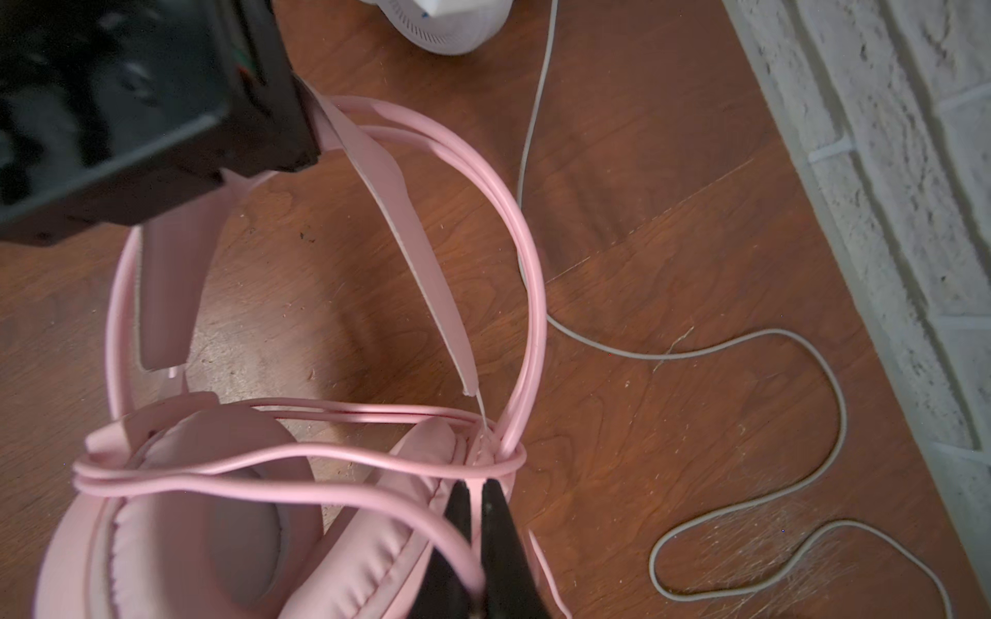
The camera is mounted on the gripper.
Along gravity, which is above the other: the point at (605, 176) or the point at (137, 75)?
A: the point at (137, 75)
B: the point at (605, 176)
A

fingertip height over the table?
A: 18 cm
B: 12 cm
A

